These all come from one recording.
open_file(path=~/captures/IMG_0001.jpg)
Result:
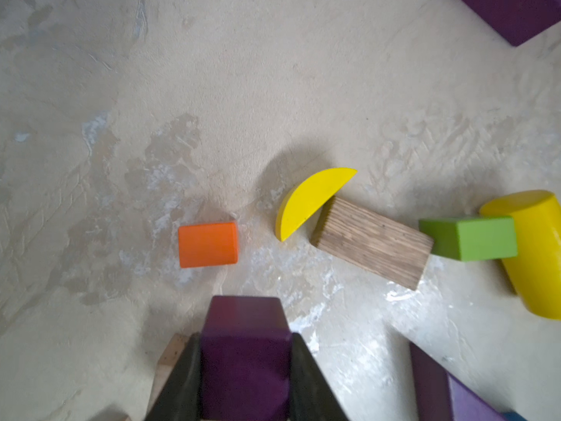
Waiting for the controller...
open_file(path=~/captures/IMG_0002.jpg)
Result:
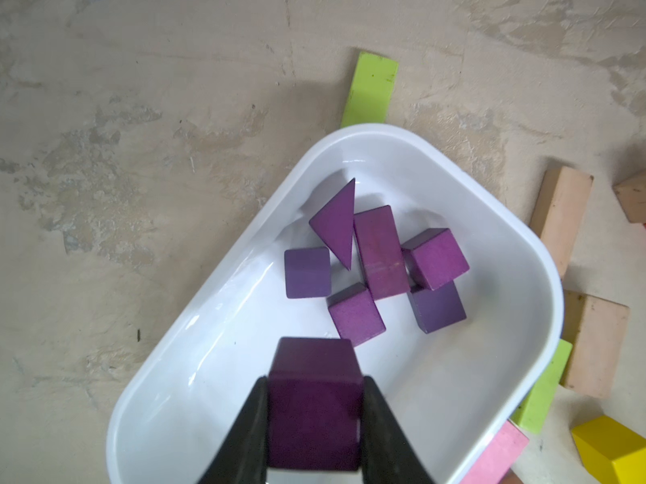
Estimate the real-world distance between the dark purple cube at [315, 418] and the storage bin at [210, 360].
The storage bin at [210, 360] lies at a distance from the dark purple cube at [315, 418] of about 15.2cm.
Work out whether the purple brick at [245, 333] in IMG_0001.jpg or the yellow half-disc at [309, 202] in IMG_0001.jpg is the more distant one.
Between the yellow half-disc at [309, 202] in IMG_0001.jpg and the purple brick at [245, 333] in IMG_0001.jpg, the one that lies farther from the camera is the yellow half-disc.
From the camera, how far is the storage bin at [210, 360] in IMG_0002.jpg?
The depth of the storage bin at [210, 360] in IMG_0002.jpg is 20.3cm.
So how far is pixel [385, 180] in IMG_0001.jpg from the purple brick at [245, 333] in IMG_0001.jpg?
The distance separating pixel [385, 180] in IMG_0001.jpg and the purple brick at [245, 333] in IMG_0001.jpg is roughly 11.9cm.
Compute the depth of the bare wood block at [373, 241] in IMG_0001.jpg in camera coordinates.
In camera coordinates, the bare wood block at [373, 241] in IMG_0001.jpg has a depth of 14.6cm.
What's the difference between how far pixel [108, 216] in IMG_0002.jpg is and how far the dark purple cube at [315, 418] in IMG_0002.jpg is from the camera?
Compared with the dark purple cube at [315, 418] in IMG_0002.jpg, pixel [108, 216] in IMG_0002.jpg is farther from the lens by 12.4cm.
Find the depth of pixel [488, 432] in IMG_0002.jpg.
The z-distance from the camera to pixel [488, 432] in IMG_0002.jpg is 14.3cm.
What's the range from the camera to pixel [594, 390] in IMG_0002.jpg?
The image puts pixel [594, 390] in IMG_0002.jpg at a depth of 18.2cm.
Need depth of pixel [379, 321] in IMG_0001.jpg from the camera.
Pixel [379, 321] in IMG_0001.jpg sits 16.4cm from the camera.
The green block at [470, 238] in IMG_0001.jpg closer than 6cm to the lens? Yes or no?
no
